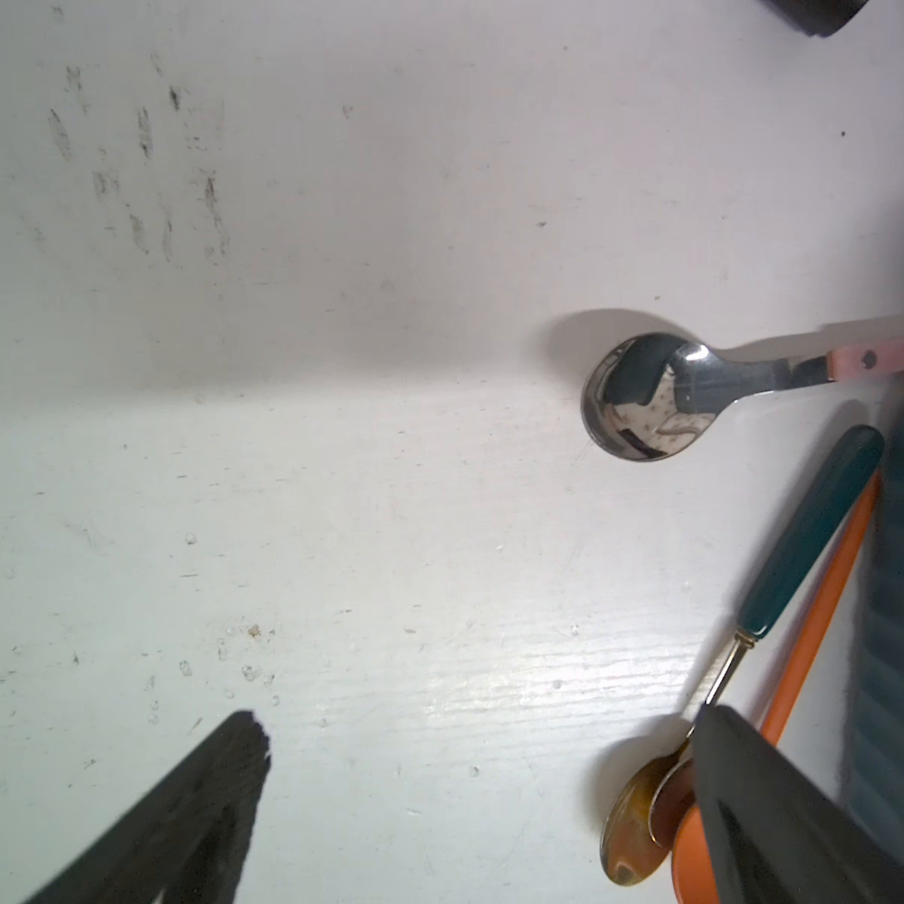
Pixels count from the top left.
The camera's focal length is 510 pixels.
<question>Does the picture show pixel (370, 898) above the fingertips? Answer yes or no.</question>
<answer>No</answer>
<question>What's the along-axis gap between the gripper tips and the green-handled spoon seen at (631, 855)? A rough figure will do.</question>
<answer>5 cm</answer>
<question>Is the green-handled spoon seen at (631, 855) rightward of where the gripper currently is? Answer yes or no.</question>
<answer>Yes</answer>
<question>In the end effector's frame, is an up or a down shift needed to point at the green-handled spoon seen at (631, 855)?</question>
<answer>Down</answer>
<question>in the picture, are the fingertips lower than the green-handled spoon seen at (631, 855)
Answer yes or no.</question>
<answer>No</answer>
